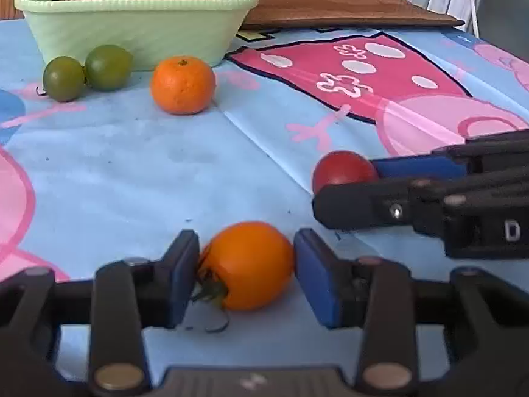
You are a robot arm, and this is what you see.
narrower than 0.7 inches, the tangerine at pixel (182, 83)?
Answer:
No
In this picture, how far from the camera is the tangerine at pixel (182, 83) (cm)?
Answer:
About 25.5 centimetres from the camera.
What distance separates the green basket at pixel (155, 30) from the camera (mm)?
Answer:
It's 295 millimetres away.
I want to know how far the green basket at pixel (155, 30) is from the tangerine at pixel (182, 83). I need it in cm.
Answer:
Roughly 6.3 centimetres in a straight line.
